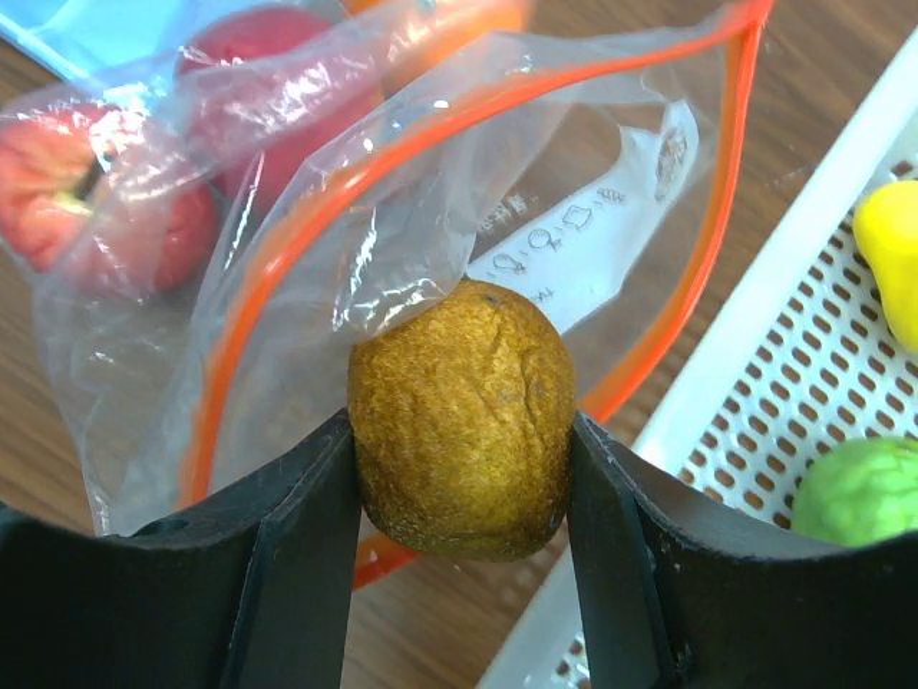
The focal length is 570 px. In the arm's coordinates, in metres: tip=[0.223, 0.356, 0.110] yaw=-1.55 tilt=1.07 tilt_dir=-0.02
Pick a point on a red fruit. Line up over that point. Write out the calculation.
Red fruit: pixel (148, 243)
Where the gripper would land: (465, 421)
Gap right in the image ≈ -0.110 m
Gap up in the image ≈ 0.064 m
Image right, in the arm's axes = (cos(yaw), sin(yaw)) = (cos(-1.55), sin(-1.55)) = (0.021, -1.000)
Image up, in the arm's axes = (-sin(yaw), cos(yaw)) = (1.000, 0.021)
Move = gap right × image right + gap up × image up = -0.110 × (0.021, -1.000) + 0.064 × (1.000, 0.021) = (0.062, 0.111) m
Target = tip + move = (0.223, 0.356) + (0.062, 0.111) = (0.285, 0.467) m
Distance to move = √(0.062² + 0.111²) = 0.127 m
Already lined up (within 0.02 m)? 0.127 ≥ 0.02, so no
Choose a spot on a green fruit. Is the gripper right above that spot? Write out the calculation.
Green fruit: pixel (855, 498)
Where the gripper would land: (465, 421)
Gap right in the image ≈ 0.158 m
Gap up in the image ≈ -0.025 m
Image right, in the arm's axes = (cos(yaw), sin(yaw)) = (cos(-1.55), sin(-1.55)) = (0.021, -1.000)
Image up, in the arm's axes = (-sin(yaw), cos(yaw)) = (1.000, 0.021)
Move = gap right × image right + gap up × image up = 0.158 × (0.021, -1.000) + (-0.025) × (1.000, 0.021) = (-0.022, -0.159) m
Target = tip + move = (0.223, 0.356) + (-0.022, -0.159) = (0.201, 0.197) m
Distance to move = √((-0.022)² + (-0.159)²) = 0.161 m
Lined up (within 0.02 m)? 0.161 ≥ 0.02, so no
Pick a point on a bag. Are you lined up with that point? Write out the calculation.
Bag: pixel (562, 171)
Where the gripper would land: (465, 421)
Gap right in the image ≈ 0.051 m
Gap up in the image ≈ 0.123 m
Image right, in the arm's axes = (cos(yaw), sin(yaw)) = (cos(-1.55), sin(-1.55)) = (0.021, -1.000)
Image up, in the arm's axes = (-sin(yaw), cos(yaw)) = (1.000, 0.021)
Move = gap right × image right + gap up × image up = 0.051 × (0.021, -1.000) + 0.123 × (1.000, 0.021) = (0.124, -0.048) m
Target = tip + move = (0.223, 0.356) + (0.124, -0.048) = (0.347, 0.308) m
Distance to move = √(0.124² + (-0.048)²) = 0.133 m
Lined up (within 0.02 m)? 0.133 ≥ 0.02, so no
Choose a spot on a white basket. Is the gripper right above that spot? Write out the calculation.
White basket: pixel (798, 369)
Where the gripper would land: (465, 421)
Gap right in the image ≈ 0.156 m
Gap up in the image ≈ 0.030 m
Image right, in the arm's axes = (cos(yaw), sin(yaw)) = (cos(-1.55), sin(-1.55)) = (0.021, -1.000)
Image up, in the arm's axes = (-sin(yaw), cos(yaw)) = (1.000, 0.021)
Move = gap right × image right + gap up × image up = 0.156 × (0.021, -1.000) + 0.030 × (1.000, 0.021) = (0.033, -0.155) m
Target = tip + move = (0.223, 0.356) + (0.033, -0.155) = (0.256, 0.201) m
Distance to move = √(0.033² + (-0.155)²) = 0.158 m
Lined up (within 0.02 m)? 0.158 ≥ 0.02, so no
